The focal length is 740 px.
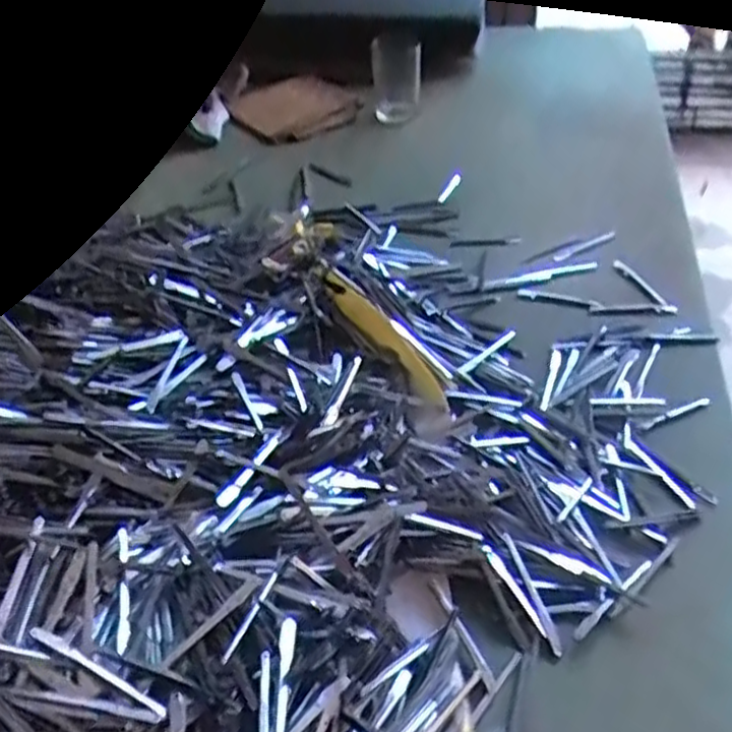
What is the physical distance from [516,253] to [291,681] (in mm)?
468

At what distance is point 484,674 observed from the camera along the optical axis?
38.2 centimetres

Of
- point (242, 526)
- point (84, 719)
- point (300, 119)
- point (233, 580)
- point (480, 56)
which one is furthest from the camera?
point (480, 56)

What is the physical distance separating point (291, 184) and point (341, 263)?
0.672ft

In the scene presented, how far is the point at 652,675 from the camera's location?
0.38 m

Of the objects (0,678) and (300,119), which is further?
(300,119)

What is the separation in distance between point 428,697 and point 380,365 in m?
0.24

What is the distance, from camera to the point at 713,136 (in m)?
2.33

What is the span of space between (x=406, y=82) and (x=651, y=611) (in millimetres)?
699

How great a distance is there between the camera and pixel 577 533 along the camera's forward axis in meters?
0.44

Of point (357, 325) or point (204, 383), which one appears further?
point (357, 325)

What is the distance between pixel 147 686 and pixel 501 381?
331mm

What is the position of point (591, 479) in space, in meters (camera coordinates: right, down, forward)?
(0.144, 0.072, 0.470)

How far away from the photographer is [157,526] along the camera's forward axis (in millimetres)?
373

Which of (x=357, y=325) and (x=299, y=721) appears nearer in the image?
(x=299, y=721)

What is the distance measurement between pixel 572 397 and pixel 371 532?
0.21 meters

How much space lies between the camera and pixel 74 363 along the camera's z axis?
46.4cm

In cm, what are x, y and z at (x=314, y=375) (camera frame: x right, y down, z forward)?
(-3.4, 0.6, 49.0)

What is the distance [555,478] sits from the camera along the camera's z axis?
0.47m

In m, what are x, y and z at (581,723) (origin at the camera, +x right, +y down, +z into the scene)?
(0.107, 0.178, 0.365)

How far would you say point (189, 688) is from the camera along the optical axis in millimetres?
305

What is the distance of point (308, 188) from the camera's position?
803 millimetres

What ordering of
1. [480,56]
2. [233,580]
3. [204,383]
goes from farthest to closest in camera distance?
1. [480,56]
2. [204,383]
3. [233,580]
